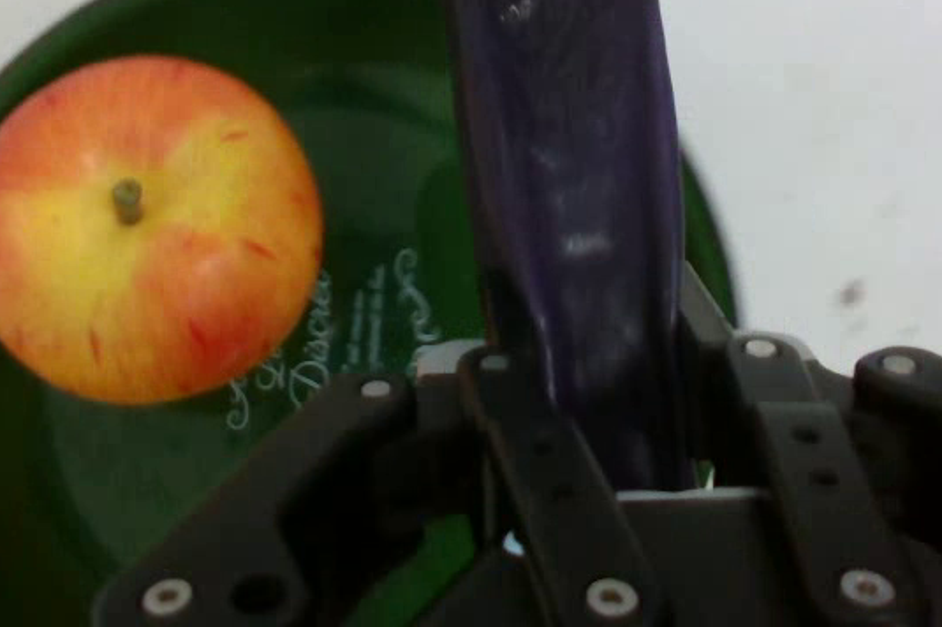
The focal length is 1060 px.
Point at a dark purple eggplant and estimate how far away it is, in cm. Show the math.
Pixel: (569, 134)
Endpoints: (467, 177), (678, 146)
Size in pixels = sqrt((678 - 467)^2 + (177 - 146)^2) = 213 px
Real size: about 3.6 cm
Depth = focal length * real size / size in pixels = 1060 * 3.6 / 213 = 17.9 cm
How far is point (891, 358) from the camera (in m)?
0.15
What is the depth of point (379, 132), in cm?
31.0
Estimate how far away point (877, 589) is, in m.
0.09
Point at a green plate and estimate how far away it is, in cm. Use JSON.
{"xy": [384, 11], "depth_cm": 29.8}
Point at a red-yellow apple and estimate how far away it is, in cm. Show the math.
Pixel: (141, 229)
Endpoints: (99, 64), (182, 397)
Size in pixels = sqrt((182 - 99)^2 + (397 - 64)^2) = 343 px
Real size: about 8.0 cm
Depth = focal length * real size / size in pixels = 1060 * 8.0 / 343 = 24.7 cm
